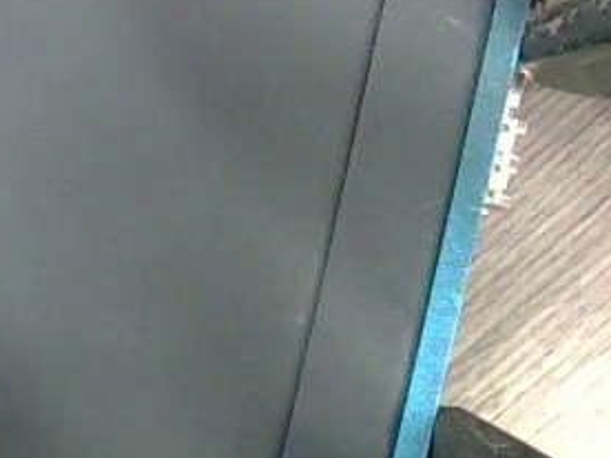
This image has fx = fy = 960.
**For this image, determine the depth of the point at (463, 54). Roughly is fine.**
0.14 m

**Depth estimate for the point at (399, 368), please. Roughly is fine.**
0.14 m

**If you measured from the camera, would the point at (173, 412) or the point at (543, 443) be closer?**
the point at (173, 412)

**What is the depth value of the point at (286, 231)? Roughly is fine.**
0.14 m

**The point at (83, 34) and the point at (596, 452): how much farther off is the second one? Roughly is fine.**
0.04 m

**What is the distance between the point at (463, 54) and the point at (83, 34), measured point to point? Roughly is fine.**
0.05 m

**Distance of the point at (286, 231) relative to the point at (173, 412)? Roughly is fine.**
0.03 m

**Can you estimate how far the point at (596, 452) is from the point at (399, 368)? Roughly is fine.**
0.06 m

